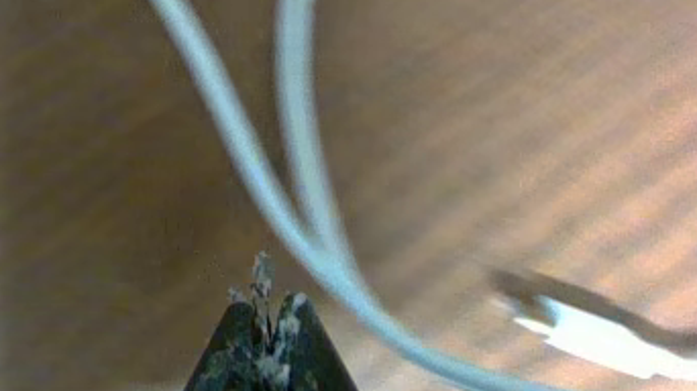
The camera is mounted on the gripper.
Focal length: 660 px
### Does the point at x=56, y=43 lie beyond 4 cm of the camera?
yes

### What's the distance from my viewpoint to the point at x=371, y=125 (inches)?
4.9 in

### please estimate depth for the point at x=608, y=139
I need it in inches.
5.5 in

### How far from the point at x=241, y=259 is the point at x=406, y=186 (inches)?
1.3 in

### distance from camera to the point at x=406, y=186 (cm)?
12.7 cm

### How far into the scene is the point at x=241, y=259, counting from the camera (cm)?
11.9 cm

